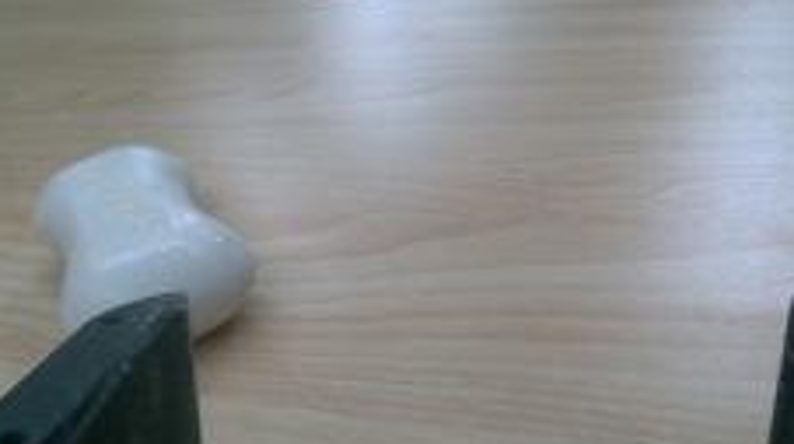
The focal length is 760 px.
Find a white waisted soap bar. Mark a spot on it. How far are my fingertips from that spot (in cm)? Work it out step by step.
Where the fingertips would meet: at (485, 340), depth ≈ 11.2 cm
White waisted soap bar: at (145, 249), depth ≈ 19.4 cm
Forward = object depth - fingertip depth = 19.4 - 11.2 = 8.2 cm
Right of the fingertips ≈ -8.0 cm
Down from the fingertips ≈ -1.8 cm
Total distance = √(forward² + right² + down²) = √(8.2² + (-8.0)² + (-1.8)²) = 11.6 cm
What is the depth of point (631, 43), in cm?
32.7
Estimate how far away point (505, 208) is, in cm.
23.9
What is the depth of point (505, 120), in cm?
28.5
